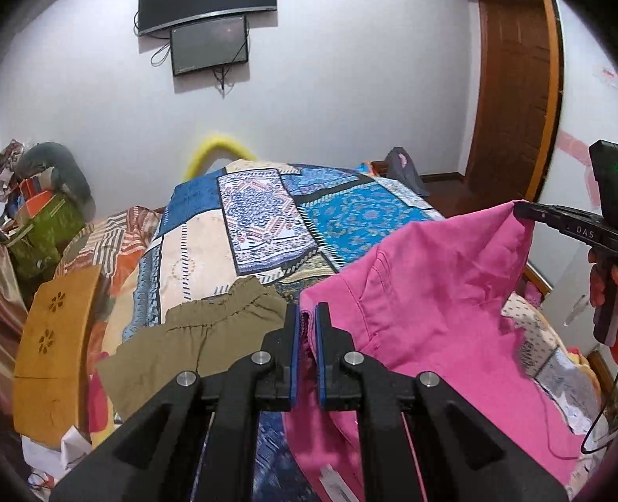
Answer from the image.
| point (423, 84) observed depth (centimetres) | 135 |
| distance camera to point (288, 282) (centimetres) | 42 |
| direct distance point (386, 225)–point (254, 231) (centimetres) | 27 |
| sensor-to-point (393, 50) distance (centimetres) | 113 |
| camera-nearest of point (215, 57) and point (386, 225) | point (386, 225) |
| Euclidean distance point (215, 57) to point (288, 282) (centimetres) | 119 |
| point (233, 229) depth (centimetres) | 51 |
